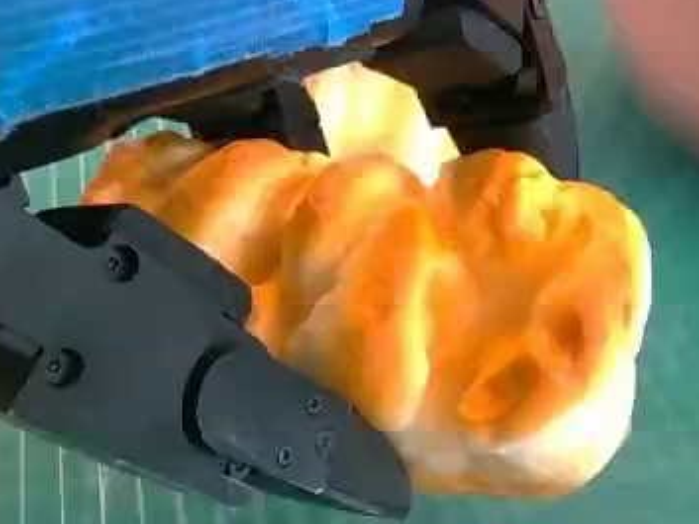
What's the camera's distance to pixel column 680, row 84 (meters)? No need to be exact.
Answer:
The depth is 0.25 m.
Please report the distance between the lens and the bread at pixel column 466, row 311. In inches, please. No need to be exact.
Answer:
Approximately 4 in.
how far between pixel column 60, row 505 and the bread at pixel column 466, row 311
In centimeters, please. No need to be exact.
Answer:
They're about 15 cm apart.
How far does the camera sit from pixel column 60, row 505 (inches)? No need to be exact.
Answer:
8 in, roughly.
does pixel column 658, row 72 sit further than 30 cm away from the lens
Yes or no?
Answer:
no
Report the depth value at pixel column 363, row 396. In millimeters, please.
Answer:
I'd estimate 109 mm.
